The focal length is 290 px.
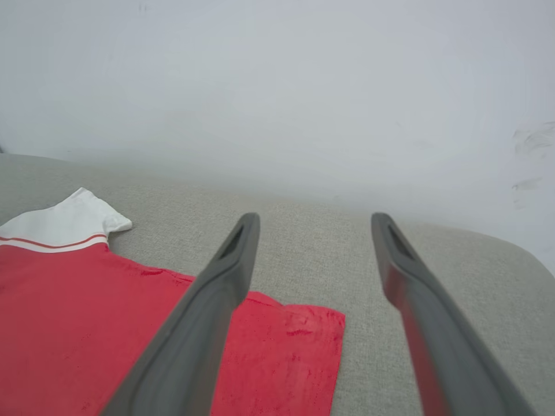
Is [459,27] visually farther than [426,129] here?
No

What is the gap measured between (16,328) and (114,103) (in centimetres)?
54.7

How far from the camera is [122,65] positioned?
2.028ft

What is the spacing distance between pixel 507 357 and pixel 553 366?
0.159 ft

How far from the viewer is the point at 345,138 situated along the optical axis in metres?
0.541

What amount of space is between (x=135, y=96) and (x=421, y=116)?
598 mm

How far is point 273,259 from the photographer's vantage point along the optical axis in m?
0.346

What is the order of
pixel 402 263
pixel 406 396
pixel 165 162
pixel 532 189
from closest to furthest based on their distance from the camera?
pixel 402 263
pixel 406 396
pixel 532 189
pixel 165 162

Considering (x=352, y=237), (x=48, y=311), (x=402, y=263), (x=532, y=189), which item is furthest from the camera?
(x=532, y=189)

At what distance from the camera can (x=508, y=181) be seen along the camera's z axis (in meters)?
0.481

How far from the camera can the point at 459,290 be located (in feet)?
1.015

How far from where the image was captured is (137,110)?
0.667 metres

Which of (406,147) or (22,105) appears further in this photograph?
(22,105)

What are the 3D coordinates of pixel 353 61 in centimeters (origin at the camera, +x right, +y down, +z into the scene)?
(12.9, -25.1, 46.6)

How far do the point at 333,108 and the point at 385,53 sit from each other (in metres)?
0.125

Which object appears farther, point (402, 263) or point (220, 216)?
point (220, 216)

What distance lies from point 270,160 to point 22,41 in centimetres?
63.8

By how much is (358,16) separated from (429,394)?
516 millimetres

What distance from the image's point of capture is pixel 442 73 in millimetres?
429

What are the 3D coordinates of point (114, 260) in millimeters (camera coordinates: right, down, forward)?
(-186, 60, 345)

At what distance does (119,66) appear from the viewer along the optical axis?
2.043ft

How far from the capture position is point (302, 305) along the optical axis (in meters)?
0.290

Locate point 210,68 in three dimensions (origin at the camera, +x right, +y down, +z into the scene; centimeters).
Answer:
(-12.9, -27.0, 55.6)
